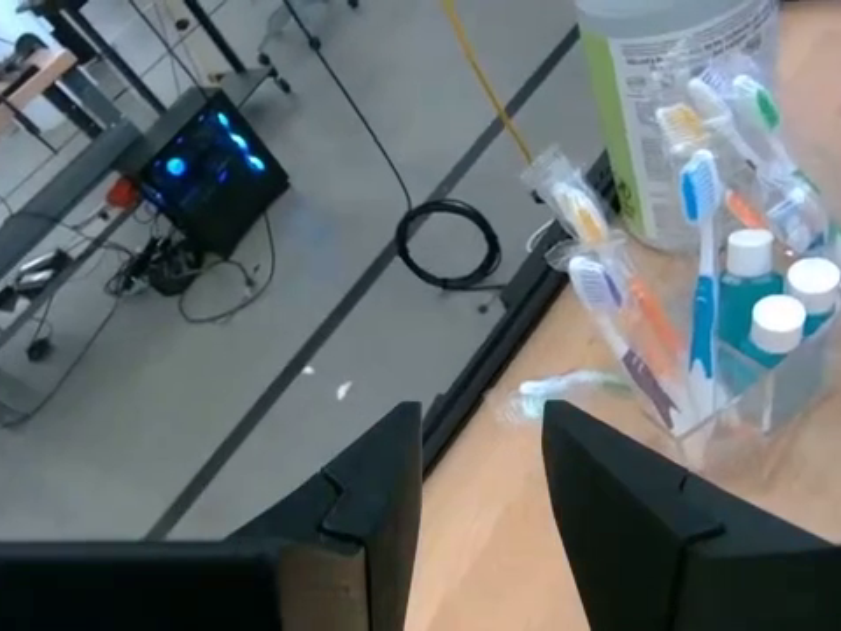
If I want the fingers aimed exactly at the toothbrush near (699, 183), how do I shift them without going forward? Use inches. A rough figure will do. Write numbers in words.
Right: four inches, then up: one inch.
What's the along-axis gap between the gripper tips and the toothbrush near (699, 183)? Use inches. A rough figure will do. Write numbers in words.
Six inches.
